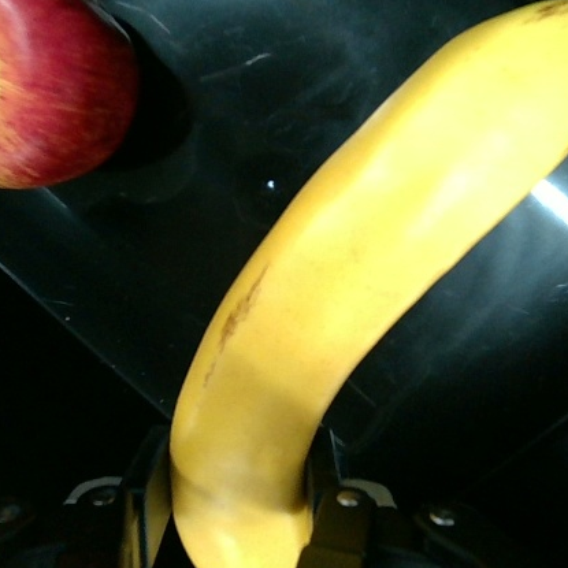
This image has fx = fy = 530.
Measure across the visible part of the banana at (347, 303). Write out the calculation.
Real span ≈ 16.0 cm
Edges: (187, 552), (543, 1)
Apparent span = √((543 - 187)² + (552 - 1)²) = 656 px
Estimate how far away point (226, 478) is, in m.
0.130
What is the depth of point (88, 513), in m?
0.114
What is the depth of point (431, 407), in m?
0.216
